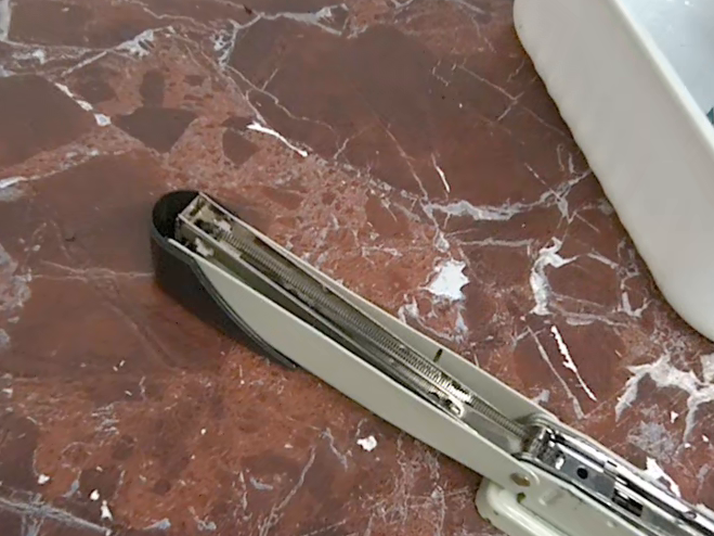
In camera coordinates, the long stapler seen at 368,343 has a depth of 23.5 centimetres.
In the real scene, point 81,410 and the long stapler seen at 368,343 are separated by 9.3 centimetres, point to point.
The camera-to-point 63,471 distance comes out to 21.0 centimetres.
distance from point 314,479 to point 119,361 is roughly 7.3 centimetres
